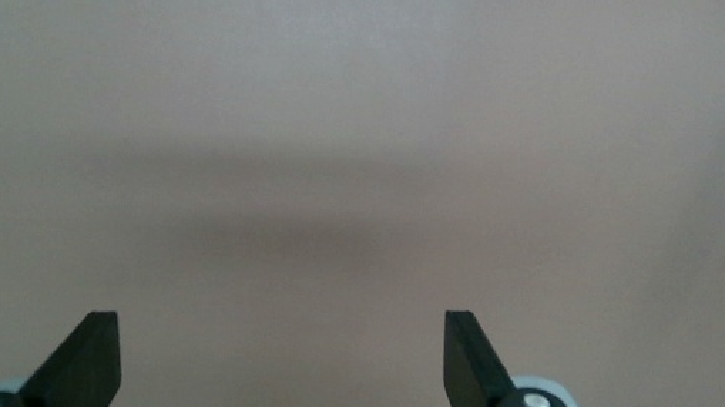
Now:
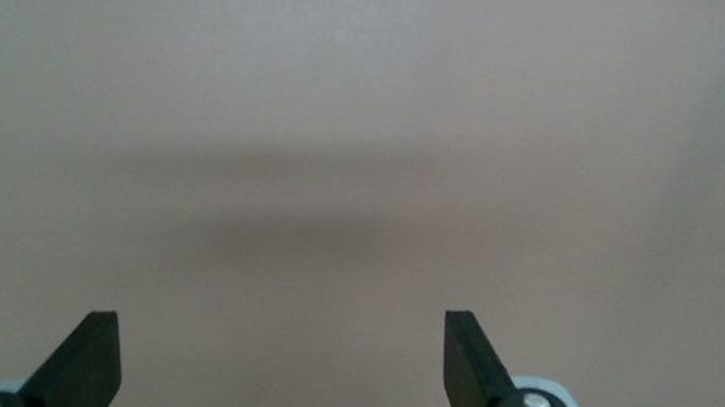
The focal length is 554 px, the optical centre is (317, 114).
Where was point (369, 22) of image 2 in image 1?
[401, 27]
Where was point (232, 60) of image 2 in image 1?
[265, 59]
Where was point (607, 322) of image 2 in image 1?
[619, 332]
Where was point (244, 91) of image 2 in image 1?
[274, 90]
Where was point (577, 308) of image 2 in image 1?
[591, 316]
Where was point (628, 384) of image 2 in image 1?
[637, 394]
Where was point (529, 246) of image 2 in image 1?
[546, 254]
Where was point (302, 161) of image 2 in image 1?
[329, 161]
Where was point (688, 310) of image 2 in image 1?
[699, 324]
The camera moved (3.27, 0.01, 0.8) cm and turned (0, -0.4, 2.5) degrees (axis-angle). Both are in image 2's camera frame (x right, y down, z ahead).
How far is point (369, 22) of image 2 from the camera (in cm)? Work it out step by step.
Same point in image 1: (401, 27)
Lens distortion: small
With the camera's turn undone = (401, 27) rotated by (0, 0.4, -2.5) degrees = (401, 23)
Disparity in x = 401 - 369 = 32 px
Pixels from centre = 401 - 317 = 84 px
Depth = (focal length * move right - pixels from centre * move ahead) / disparity = (554 * 3.27 - 84 * 0.8) / 32 = (1811.58 - 67.2) / 32 = 1744.38 / 32 = 54.5 cm
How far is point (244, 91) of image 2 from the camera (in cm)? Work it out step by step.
Same point in image 1: (274, 90)
Lens distortion: small
With the camera's turn undone = (274, 90) rotated by (0, 0.4, -2.5) degrees = (277, 92)
Disparity in x = 277 - 244 = 33 px
Pixels from centre = 277 - 317 = -40 px
Depth = (focal length * move right - pixels from centre * move ahead) / disparity = (554 * 3.27 - (-40) * 0.8) / 33 = (1811.58 - (-32)) / 33 = 1843.58 / 33 = 55.9 cm
